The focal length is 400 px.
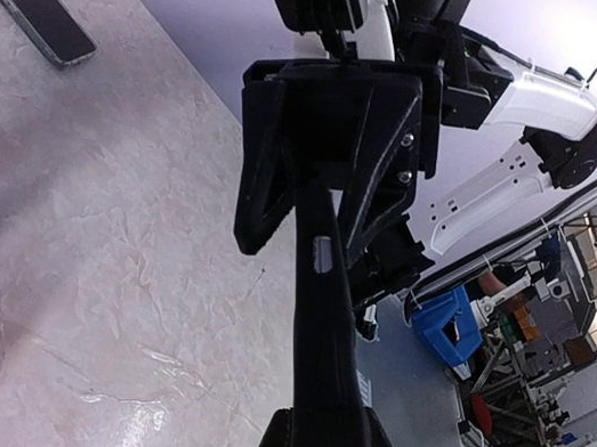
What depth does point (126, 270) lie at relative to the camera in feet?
0.938

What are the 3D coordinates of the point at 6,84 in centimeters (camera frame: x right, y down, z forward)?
(-23.7, -11.1, 25.3)

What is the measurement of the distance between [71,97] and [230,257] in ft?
0.741

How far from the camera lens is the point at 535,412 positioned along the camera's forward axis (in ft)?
9.403

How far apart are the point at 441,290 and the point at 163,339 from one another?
682 mm

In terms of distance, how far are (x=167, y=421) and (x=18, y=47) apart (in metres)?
0.335

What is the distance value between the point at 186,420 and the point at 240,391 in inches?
2.76

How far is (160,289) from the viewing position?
1.008ft

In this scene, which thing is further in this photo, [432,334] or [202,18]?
[432,334]

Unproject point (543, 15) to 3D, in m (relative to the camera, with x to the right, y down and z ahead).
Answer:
(0.418, -0.361, 0.539)

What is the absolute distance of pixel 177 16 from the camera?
59.3cm

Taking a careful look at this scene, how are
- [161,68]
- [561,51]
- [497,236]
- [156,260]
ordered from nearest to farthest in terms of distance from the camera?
1. [156,260]
2. [161,68]
3. [561,51]
4. [497,236]

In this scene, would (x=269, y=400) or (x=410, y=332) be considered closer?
(x=269, y=400)

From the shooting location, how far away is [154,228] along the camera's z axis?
0.338 meters

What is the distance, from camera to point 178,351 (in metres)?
0.288

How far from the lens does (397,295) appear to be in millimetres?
853

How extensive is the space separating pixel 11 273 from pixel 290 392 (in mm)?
276

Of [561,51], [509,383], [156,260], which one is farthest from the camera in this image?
[509,383]

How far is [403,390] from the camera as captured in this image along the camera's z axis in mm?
603

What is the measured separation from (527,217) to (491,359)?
3.402 meters

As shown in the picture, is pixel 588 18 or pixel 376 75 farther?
pixel 588 18

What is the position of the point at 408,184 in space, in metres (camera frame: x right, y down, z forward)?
(0.052, -0.019, 0.186)

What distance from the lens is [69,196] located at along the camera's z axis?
0.887 feet
